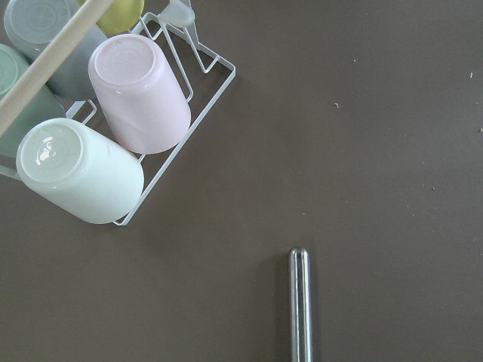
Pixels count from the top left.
1. wondering how long the cup at (x=69, y=164) is
Measure in centimetres. Format: JSON
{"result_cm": 9.9}
2. width of the cup at (x=69, y=164)? Measure in centimetres. Format: JSON
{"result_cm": 6.3}
